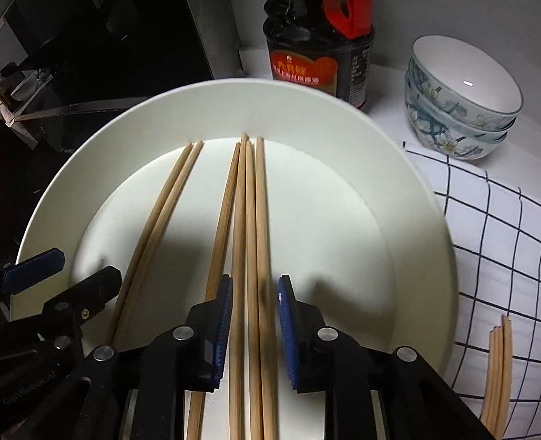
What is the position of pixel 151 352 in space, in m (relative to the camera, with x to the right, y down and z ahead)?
(-0.035, 0.040, 0.064)

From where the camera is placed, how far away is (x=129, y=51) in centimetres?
24.1

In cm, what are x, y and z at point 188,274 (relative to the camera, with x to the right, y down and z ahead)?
(-5.6, 3.8, 17.0)

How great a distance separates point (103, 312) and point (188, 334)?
0.458 feet

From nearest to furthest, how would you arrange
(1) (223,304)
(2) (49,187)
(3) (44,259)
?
(1) (223,304)
(3) (44,259)
(2) (49,187)

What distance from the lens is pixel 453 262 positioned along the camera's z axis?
9.7 centimetres

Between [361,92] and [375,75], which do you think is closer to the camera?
[361,92]

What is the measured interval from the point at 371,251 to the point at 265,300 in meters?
0.08

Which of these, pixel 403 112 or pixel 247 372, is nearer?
pixel 247 372

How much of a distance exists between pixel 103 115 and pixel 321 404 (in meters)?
0.47

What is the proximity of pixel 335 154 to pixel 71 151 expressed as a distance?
395mm

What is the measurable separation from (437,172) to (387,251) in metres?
0.10

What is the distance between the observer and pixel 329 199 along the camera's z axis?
0.605ft

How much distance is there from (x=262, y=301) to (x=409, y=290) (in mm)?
89

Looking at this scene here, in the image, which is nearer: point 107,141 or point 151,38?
point 107,141

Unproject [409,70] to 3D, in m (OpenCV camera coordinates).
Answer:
(0.130, -0.137, 0.185)

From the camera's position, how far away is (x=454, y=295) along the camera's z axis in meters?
0.09

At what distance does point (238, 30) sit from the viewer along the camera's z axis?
0.894ft

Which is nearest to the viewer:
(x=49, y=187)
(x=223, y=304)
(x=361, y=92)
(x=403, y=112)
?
(x=223, y=304)

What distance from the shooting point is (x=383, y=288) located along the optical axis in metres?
0.15

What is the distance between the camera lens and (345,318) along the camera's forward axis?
5.77 inches

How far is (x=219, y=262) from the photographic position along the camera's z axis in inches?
6.61

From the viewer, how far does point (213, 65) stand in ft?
0.83
